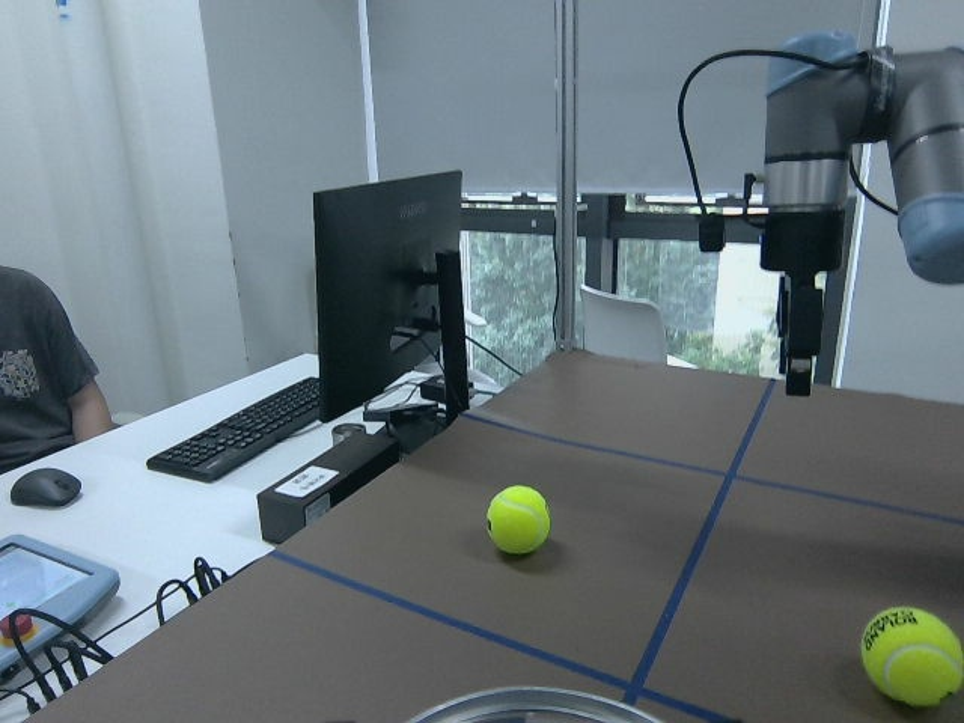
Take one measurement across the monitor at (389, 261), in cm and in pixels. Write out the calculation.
Physical span ≈ 30.9 cm
Edges: (387, 181), (393, 380)
Span in the image = √((393 − 387)² + (380 − 181)²) = 199 px
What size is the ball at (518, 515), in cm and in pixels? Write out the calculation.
Physical span ≈ 6.8 cm
Edges: (518, 485), (518, 553)
Span in the image = 553 − 485 = 68 px
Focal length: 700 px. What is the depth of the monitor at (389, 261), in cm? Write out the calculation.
Depth = focal length × physical span ÷ span in the image = 700 × 30.9 ÷ 199 = 108.7 cm
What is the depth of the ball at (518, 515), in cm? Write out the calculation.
Depth = focal length × physical span ÷ span in the image = 700 × 6.8 ÷ 68 = 70.0 cm
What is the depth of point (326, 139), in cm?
245.3
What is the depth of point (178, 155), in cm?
209.3
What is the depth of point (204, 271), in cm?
219.7
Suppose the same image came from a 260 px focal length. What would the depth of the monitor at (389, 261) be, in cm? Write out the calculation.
Depth = focal length × physical span ÷ span in the image = 260 × 30.9 ÷ 199 = 40.4 cm
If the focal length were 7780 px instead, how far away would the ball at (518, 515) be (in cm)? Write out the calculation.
Depth = focal length × physical span ÷ span in the image = 7780 × 6.8 ÷ 68 = 778.0 cm
